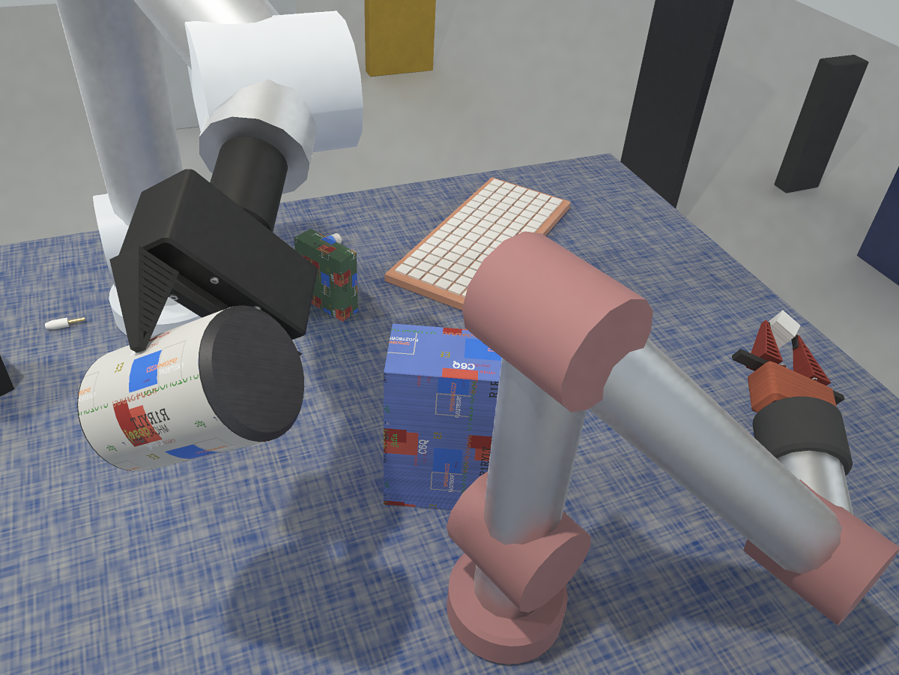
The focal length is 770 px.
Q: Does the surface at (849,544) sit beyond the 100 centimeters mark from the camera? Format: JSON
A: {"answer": false}
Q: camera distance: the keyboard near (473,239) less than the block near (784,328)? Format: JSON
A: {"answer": false}
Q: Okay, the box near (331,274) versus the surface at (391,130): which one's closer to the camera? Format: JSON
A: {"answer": "box near (331,274)"}
